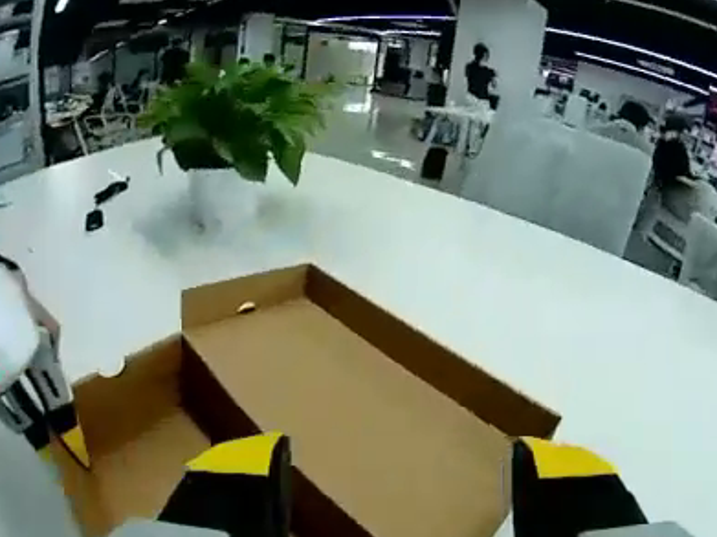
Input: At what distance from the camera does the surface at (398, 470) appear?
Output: That's 9.2 inches.
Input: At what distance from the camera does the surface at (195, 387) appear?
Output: That's 13.2 inches.
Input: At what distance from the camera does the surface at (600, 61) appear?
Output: That's 143.3 inches.
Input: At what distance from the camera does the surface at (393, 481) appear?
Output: That's 8.9 inches.
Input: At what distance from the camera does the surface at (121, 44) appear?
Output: That's 169.7 inches.
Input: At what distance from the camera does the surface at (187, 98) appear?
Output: That's 22.9 inches.
